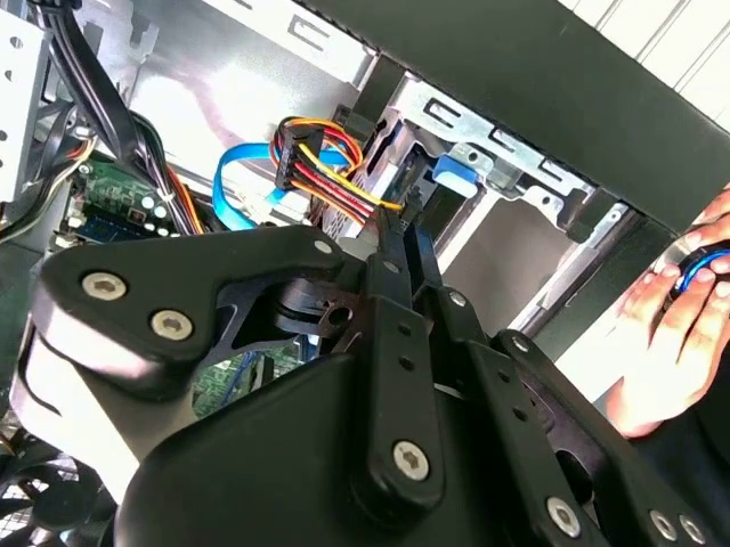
Straight-line distance, the spot at pixel (452, 507) to the spot at pixel (494, 174) in inches? Digits only. Answer: 5.0
Is the spot at pixel (476, 467) less than 1.8 inches away from where the picture was taken? Return a boolean. Answer: false
Would you say the spot at pixel (589, 351) sits under 8 inches away from the camera? Return a boolean. Answer: false
closer to camera: the spot at pixel (135, 419) or the spot at pixel (524, 42)? Answer: spot at pixel (135, 419)
The spot at pixel (503, 228) and the spot at pixel (452, 507): which is further from the camera? Answer: spot at pixel (503, 228)
Give me the depth of the spot at pixel (494, 174). (Unit: inches) Digits only. Answer: 6.6
What's the spatial distance between the spot at pixel (503, 228) and the spot at pixel (135, 419) in inches? Digits only. Answer: 9.4
